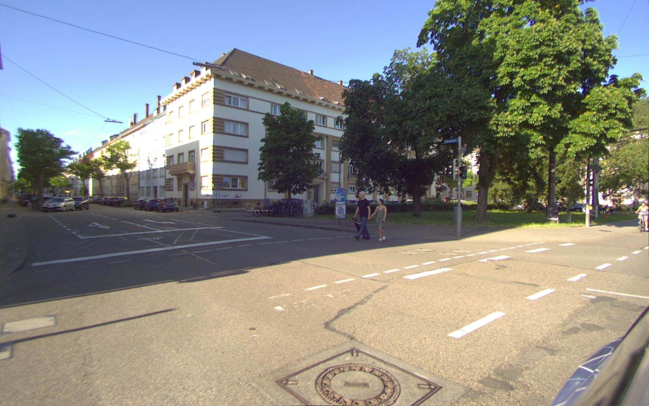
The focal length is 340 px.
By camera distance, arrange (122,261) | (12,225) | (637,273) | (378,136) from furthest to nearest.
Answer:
(378,136)
(12,225)
(122,261)
(637,273)

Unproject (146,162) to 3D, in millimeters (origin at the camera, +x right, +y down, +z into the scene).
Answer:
(-29161, -5886, 56487)

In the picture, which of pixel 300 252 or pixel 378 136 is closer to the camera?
pixel 300 252

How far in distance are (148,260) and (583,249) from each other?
12.4m

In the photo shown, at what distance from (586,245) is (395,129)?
10836mm

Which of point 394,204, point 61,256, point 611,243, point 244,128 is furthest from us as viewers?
point 244,128

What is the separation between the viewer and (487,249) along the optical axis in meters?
10.0

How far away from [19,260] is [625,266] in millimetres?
14345

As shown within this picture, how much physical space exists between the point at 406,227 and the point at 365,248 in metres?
7.29

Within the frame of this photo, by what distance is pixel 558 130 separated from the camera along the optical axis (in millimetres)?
16885

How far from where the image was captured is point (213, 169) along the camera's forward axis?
3766cm

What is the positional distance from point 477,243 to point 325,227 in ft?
26.3

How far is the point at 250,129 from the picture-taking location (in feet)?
134

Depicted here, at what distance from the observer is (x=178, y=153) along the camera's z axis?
1792 inches

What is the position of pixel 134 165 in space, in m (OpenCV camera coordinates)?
(-29.80, -5.16, 53.70)

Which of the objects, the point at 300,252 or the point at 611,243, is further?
the point at 611,243

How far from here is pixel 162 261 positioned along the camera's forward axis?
826 cm

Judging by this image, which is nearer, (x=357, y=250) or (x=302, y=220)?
(x=357, y=250)

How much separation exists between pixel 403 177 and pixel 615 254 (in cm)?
1787

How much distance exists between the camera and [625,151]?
1318 inches

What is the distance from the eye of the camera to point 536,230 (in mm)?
15352

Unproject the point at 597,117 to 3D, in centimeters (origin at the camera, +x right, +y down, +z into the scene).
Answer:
(1312, -372, 1590)

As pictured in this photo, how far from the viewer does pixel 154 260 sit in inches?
327
